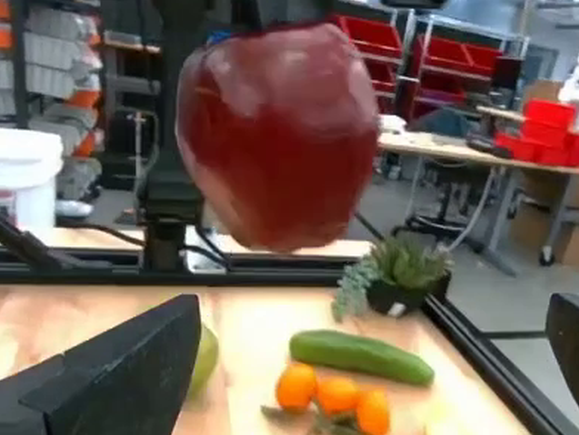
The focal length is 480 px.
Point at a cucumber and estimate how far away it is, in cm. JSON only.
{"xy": [333, 348], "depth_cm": 52.3}
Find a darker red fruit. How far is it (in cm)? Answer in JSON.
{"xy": [276, 107], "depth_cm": 13.7}
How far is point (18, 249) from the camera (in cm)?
56.5
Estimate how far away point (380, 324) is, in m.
0.64
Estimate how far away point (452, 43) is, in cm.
475.0
